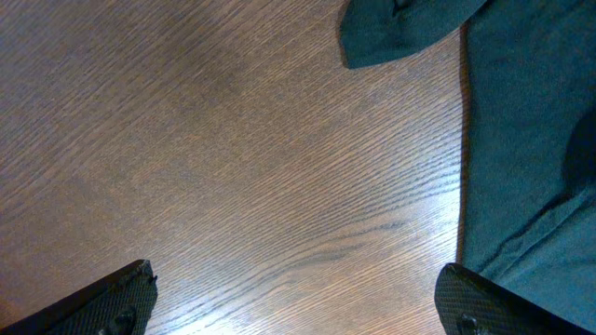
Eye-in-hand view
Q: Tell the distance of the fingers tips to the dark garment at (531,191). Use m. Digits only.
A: 0.196
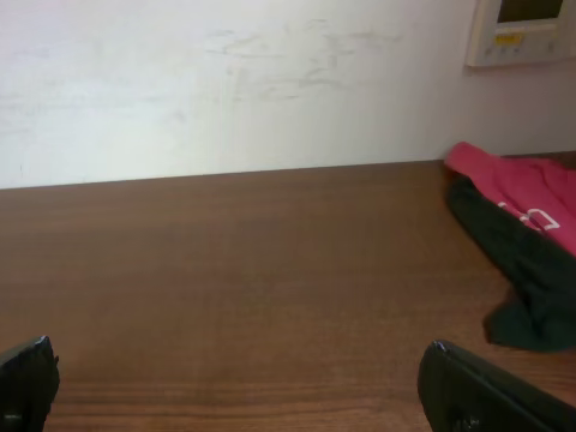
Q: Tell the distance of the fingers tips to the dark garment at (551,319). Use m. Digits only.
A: 0.331
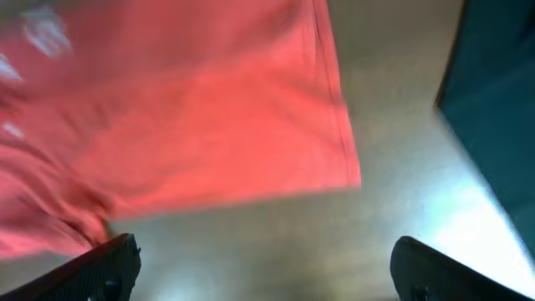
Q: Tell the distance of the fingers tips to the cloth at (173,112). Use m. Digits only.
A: 0.324
